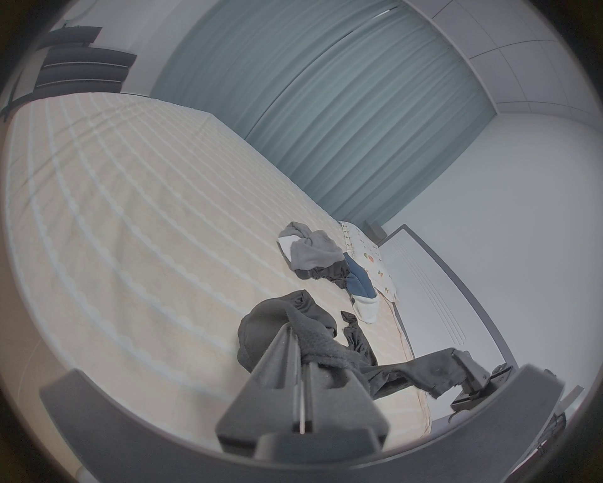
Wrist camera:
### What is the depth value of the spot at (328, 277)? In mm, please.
approx. 608 millimeters

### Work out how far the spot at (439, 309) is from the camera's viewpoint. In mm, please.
approx. 686 millimeters

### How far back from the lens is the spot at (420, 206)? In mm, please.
approx. 1381 millimeters

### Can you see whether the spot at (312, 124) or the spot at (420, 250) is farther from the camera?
the spot at (312, 124)

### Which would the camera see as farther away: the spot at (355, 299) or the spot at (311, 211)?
the spot at (311, 211)

